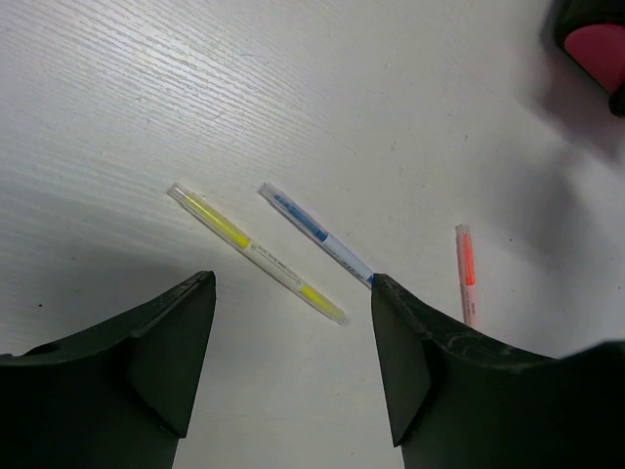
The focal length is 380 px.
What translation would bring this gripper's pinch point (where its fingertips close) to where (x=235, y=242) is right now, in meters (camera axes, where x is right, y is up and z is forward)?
(-0.037, 0.014, 0.084)

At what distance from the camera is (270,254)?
246mm

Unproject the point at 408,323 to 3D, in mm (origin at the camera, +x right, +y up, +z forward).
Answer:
(25, -21, 94)

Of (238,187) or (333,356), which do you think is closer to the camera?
(238,187)

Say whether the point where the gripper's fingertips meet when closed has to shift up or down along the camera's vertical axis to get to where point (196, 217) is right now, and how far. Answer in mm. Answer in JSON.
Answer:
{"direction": "up", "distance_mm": 29}

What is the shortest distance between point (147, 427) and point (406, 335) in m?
0.07

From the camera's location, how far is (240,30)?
20.8 centimetres

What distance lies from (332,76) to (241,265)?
0.13m

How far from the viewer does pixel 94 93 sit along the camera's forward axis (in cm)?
18.5

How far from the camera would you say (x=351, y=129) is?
251 mm

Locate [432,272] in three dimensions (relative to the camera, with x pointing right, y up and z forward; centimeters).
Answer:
(10.4, -2.8, 31.3)

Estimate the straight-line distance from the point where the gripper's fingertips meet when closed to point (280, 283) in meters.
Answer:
0.11

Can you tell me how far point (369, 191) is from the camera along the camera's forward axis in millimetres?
268

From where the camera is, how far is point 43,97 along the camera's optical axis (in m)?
0.18

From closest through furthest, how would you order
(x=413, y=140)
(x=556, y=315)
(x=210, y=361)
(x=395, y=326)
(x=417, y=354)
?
(x=417, y=354)
(x=395, y=326)
(x=210, y=361)
(x=413, y=140)
(x=556, y=315)

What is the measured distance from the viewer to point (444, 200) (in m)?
0.30

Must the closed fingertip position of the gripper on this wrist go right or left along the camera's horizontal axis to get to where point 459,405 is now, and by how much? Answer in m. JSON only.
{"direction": "right", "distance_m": 0.031}

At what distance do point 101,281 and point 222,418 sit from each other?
0.407 feet

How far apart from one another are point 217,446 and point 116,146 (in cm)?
20.5

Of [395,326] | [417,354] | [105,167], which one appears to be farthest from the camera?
[105,167]

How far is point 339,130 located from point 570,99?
0.24 metres

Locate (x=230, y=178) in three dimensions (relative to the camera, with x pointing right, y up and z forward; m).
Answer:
(-0.043, 0.035, 0.224)

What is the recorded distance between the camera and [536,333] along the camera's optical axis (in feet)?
1.31

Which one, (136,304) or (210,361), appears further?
(210,361)

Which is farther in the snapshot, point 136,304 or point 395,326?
point 136,304

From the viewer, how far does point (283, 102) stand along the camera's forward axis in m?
0.23

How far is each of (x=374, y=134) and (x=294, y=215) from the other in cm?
7.8
